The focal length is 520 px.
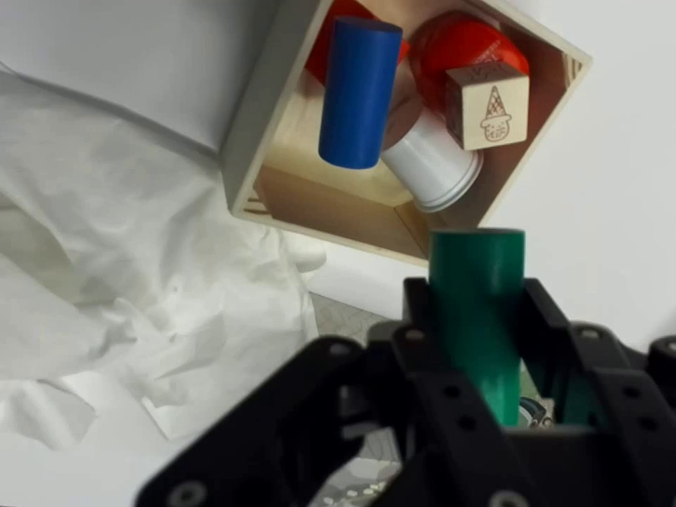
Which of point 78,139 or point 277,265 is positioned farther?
point 277,265

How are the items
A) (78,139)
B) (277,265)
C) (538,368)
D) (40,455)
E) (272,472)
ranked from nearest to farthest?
1. (272,472)
2. (538,368)
3. (78,139)
4. (277,265)
5. (40,455)

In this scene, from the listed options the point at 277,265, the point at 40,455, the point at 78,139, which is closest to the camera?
the point at 78,139

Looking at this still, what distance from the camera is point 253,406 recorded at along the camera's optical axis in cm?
10.1

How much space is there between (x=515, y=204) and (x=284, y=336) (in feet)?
0.63

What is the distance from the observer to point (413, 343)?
0.12m

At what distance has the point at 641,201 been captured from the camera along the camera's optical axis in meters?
0.40

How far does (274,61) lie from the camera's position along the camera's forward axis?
0.775ft

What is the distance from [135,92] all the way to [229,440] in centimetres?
21.5

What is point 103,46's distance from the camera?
0.24 metres

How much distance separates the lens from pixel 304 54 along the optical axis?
0.21 m

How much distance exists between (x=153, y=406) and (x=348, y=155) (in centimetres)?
18.7

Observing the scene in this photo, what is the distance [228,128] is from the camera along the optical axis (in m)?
0.28

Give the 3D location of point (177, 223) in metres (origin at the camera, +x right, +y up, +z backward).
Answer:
(-0.083, 0.015, -0.273)

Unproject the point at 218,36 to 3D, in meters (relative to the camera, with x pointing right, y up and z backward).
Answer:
(-0.057, 0.104, -0.253)

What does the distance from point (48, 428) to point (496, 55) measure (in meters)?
0.34

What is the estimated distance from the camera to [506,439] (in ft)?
0.27

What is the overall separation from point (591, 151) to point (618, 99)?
38 millimetres

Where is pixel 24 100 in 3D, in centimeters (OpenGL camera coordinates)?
(-13.6, 6.7, -23.6)

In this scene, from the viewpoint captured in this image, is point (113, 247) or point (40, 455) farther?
point (40, 455)

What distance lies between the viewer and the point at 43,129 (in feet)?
0.79

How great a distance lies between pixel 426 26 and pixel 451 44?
0.098ft
